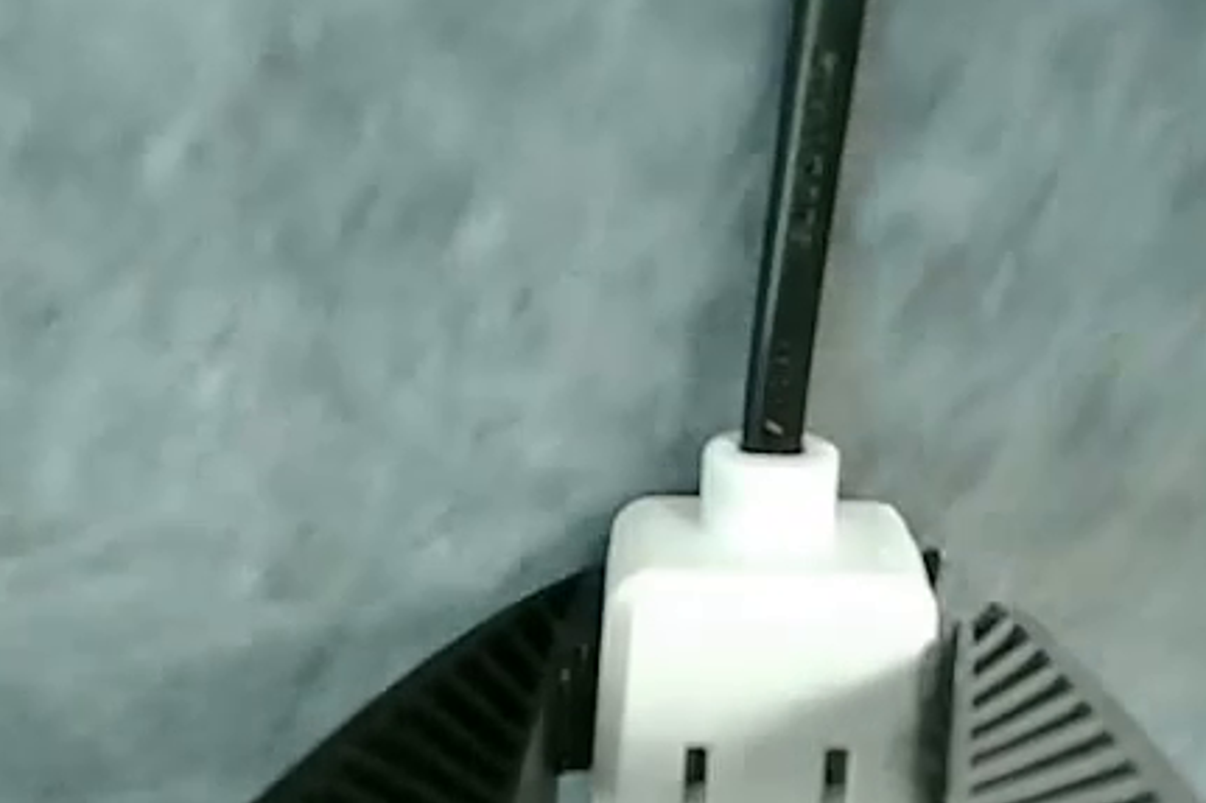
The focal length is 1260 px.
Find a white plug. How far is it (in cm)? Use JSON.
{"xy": [770, 630], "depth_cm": 10.6}
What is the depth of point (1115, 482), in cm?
12.7
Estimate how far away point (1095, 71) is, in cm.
10.4
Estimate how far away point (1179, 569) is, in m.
0.135
